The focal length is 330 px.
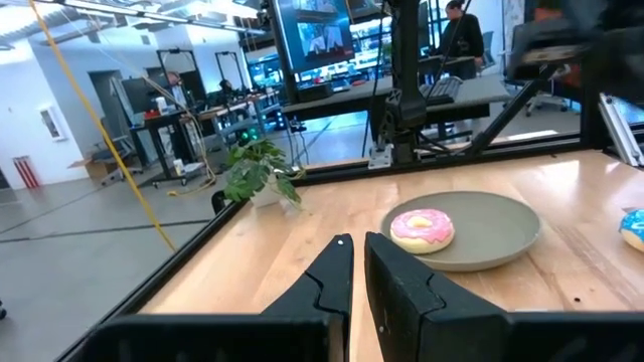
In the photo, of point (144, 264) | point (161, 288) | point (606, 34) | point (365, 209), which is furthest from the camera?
point (144, 264)

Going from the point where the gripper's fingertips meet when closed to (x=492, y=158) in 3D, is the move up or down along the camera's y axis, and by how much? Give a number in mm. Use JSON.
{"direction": "up", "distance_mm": 73}

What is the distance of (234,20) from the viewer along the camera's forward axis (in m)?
4.67

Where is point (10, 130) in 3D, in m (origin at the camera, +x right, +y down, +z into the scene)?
(-4.638, -0.801, 4.767)

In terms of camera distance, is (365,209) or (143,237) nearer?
(365,209)

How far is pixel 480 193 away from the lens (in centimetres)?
49.0

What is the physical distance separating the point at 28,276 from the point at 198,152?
7.215ft

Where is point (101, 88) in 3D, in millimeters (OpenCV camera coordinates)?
(-3178, -1358, 4588)

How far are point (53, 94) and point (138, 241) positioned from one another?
3.59m

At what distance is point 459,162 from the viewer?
68.8 centimetres

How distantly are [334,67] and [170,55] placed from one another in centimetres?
376.8

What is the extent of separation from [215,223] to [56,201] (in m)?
4.97

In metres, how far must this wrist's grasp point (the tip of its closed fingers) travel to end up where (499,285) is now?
0.29

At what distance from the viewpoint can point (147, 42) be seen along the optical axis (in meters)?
4.56

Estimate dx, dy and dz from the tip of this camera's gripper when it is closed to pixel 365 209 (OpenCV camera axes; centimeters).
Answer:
(6.2, 2.5, 46.6)

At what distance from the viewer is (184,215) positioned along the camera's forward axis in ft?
10.09

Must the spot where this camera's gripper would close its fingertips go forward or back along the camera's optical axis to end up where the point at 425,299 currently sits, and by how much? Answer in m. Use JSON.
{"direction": "back", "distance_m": 0.046}

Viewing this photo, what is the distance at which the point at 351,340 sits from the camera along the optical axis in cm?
30.4

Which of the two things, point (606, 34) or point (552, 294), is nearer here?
point (606, 34)

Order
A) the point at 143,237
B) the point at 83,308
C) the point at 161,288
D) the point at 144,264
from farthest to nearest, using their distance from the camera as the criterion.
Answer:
the point at 143,237, the point at 144,264, the point at 83,308, the point at 161,288

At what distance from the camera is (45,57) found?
460.0cm

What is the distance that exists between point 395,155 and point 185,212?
9.375ft

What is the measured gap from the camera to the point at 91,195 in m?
4.57

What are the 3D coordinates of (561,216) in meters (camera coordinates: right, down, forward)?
(0.315, 0.043, 0.428)

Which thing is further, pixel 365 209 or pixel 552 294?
pixel 365 209

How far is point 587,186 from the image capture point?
0.49 m

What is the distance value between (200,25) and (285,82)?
4.22 metres
